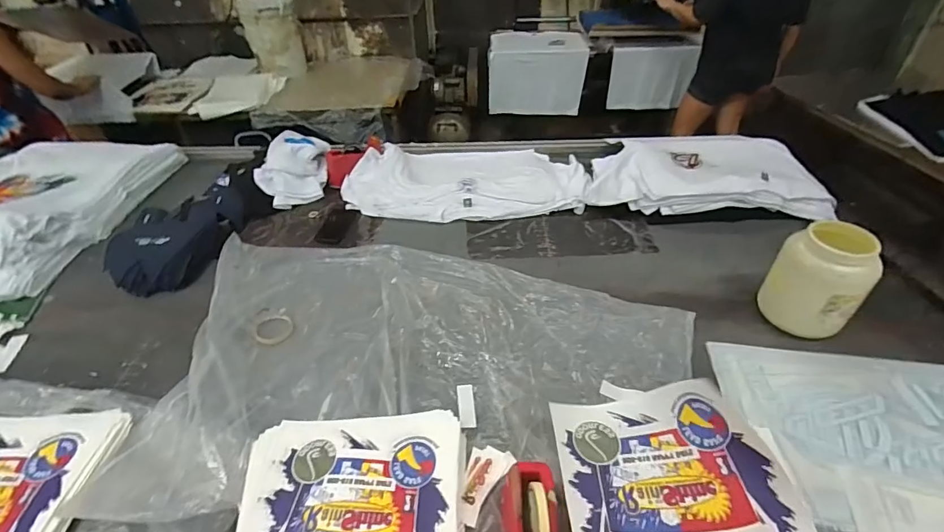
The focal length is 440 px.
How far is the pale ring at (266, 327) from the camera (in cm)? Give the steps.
Edge pixels: (254, 329), (294, 329)
True size: about 9.1 cm
Size in the image = 294 - 254 = 40 px
Distance = focal length * true size / size in the image = 440 * 9.1 / 40 = 100.1 cm
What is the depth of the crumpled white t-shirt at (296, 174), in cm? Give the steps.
Edge pixels: (289, 130), (289, 209)
True size: about 26.7 cm
Size in the image = 209 - 130 = 79 px
Distance = focal length * true size / size in the image = 440 * 26.7 / 79 = 148.7 cm
